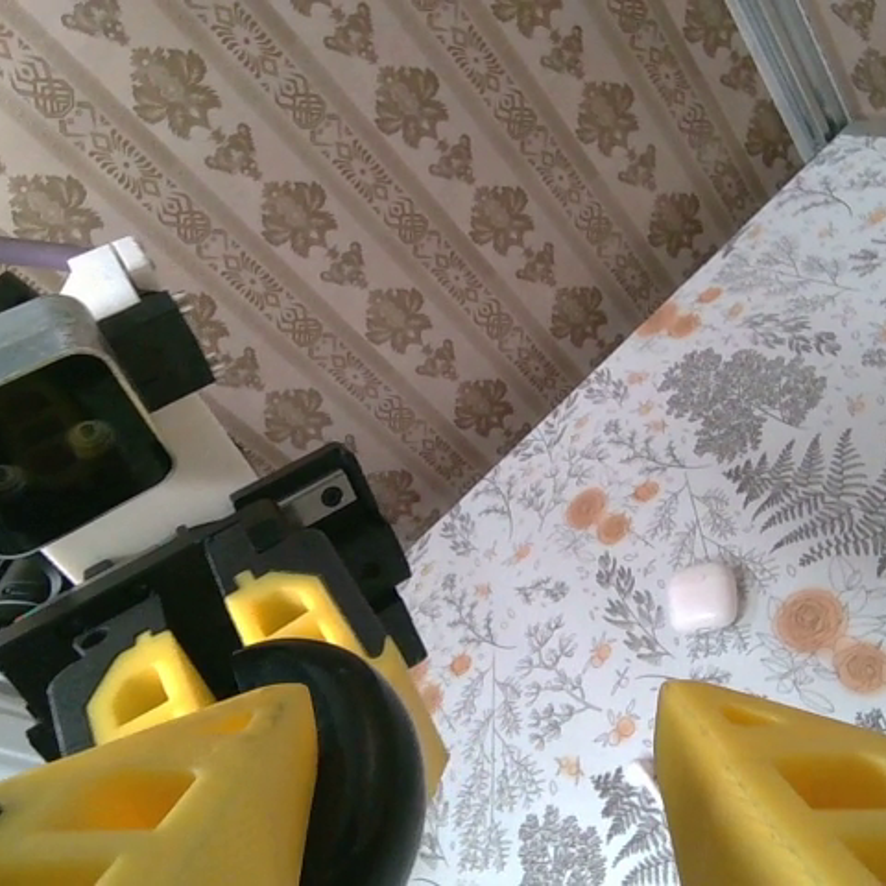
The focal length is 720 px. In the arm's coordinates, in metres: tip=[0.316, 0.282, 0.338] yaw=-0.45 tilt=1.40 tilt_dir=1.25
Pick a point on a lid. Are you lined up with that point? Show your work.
Lid: at (353, 778)
Spot straight below the gripper: below the picture
Gap right in the picture ≈ -0.019 m
Gap up in the picture ≈ -0.005 m, ignoring height (the point only appears above the landing spot because of the viewpoint)
Picture right, in the arm's axes = (cos(yaw), sin(yaw)) = (cos(-0.45), sin(-0.45)) = (0.900, -0.435)
Picture up, in the arm's axes = (-sin(yaw), cos(yaw)) = (0.435, 0.900)
Move = gap right * picture right + gap up * picture up = -0.019 * (0.900, -0.435) + (-0.005) * (0.435, 0.900) = (-0.019, 0.004) m
Goal = tip + move = (0.316, 0.282) + (-0.019, 0.004) = (0.297, 0.286) m
Length of the move = sqrt((-0.019)^2 + 0.004^2) = 0.019 m
Lined up (within 0.02 m)? 0.019 < 0.02, so yes
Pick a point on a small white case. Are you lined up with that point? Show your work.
Small white case: at (704, 595)
Spot straight below the gripper: below the picture
Gap right in the picture ≈ -0.047 m
Gap up in the picture ≈ 0.247 m
Picture right, in the arm's axes = (cos(yaw), sin(yaw)) = (cos(-0.45), sin(-0.45)) = (0.900, -0.435)
Picture up, in the arm's axes = (-sin(yaw), cos(yaw)) = (0.435, 0.900)
Move = gap right * picture right + gap up * picture up = -0.047 * (0.900, -0.435) + 0.247 * (0.435, 0.900) = (0.065, 0.243) m
Goal = tip + move = (0.316, 0.282) + (0.065, 0.243) = (0.381, 0.525) m
Length of the move = sqrt(0.065^2 + 0.243^2) = 0.252 m
Lined up (within 0.02 m)? 0.252 >= 0.02, so no
